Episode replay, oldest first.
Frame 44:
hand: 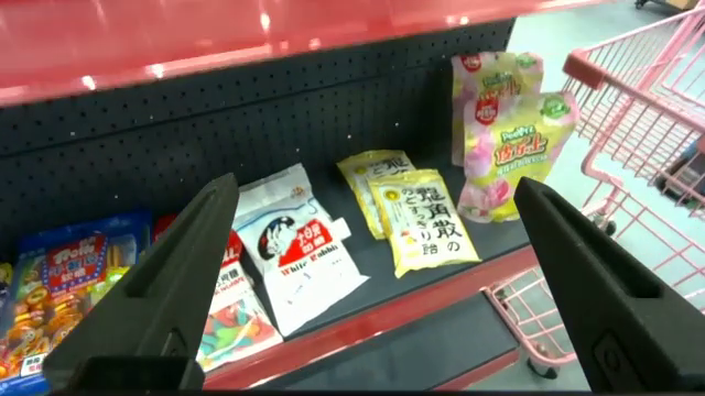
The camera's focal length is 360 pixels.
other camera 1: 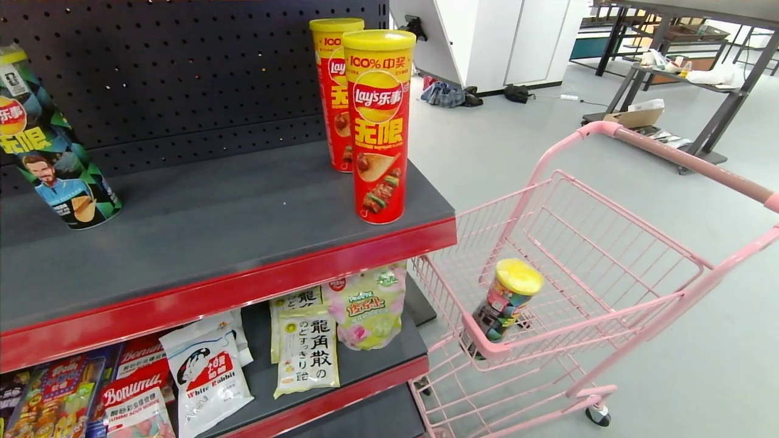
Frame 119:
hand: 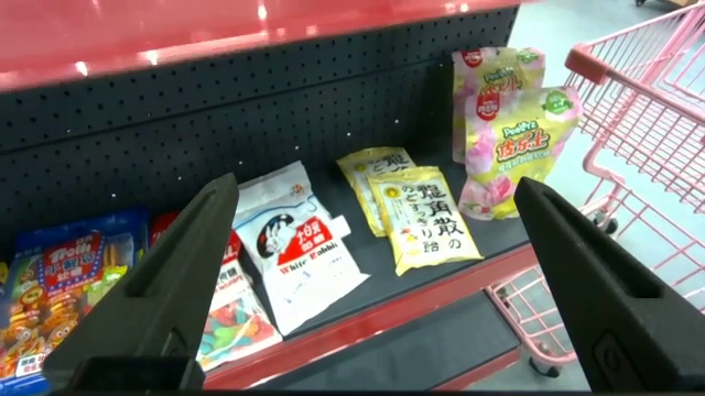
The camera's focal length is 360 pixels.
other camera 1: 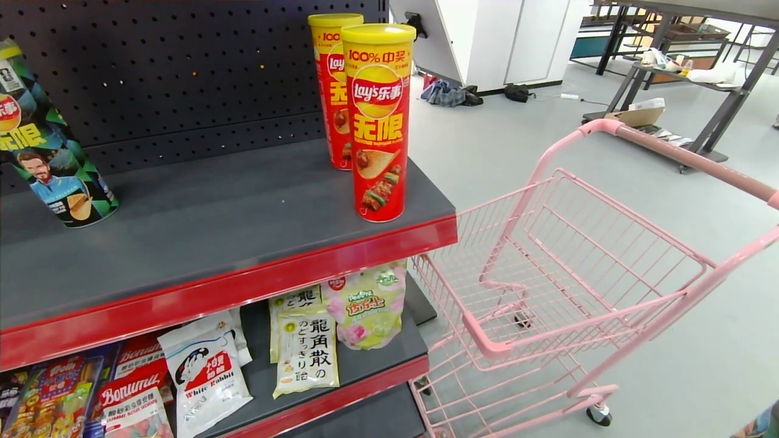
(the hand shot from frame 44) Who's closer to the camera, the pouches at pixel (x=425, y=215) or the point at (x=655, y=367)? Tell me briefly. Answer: The point at (x=655, y=367), it seems.
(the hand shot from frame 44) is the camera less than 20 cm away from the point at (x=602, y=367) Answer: yes
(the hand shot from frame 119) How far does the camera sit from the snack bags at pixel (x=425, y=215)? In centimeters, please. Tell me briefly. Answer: Close to 56.1 cm.
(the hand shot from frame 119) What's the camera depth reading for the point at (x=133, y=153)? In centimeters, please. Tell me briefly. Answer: Roughly 51.0 cm.
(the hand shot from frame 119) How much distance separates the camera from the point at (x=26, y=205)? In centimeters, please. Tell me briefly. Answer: It's 49.8 cm away.
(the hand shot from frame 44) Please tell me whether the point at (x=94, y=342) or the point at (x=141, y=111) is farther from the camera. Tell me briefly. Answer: The point at (x=141, y=111) is the farther one.
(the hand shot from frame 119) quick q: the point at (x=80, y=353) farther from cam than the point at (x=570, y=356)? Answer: no
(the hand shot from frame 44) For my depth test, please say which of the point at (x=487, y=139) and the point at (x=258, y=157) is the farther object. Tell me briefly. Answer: It would be the point at (x=258, y=157).
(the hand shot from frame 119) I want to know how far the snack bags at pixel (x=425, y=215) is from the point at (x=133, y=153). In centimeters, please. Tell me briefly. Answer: About 43.5 cm, straight-line.
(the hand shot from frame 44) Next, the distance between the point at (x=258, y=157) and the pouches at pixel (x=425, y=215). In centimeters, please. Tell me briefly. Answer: My estimate is 28.9 cm.
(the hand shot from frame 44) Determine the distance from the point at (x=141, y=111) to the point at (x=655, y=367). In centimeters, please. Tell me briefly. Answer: Roughly 55.5 cm in a straight line.
